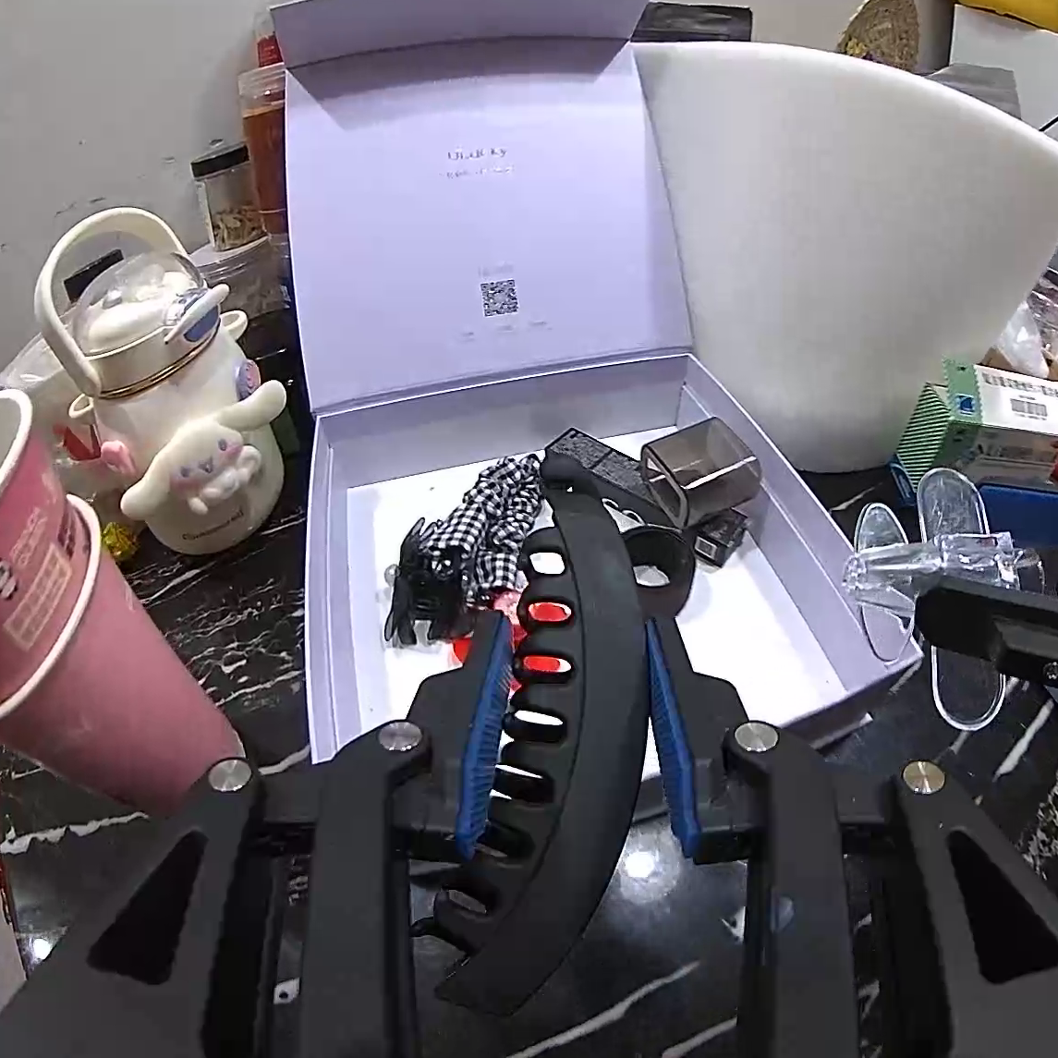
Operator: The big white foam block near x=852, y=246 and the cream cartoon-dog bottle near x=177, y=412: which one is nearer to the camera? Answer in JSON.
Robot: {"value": "cream cartoon-dog bottle"}
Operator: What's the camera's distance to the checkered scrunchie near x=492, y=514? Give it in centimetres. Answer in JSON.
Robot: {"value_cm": 27}
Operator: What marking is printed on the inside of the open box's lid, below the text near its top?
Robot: A square QR code is printed there.
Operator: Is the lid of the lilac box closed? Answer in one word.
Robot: No
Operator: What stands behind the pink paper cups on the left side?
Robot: A cream bottle with a handle
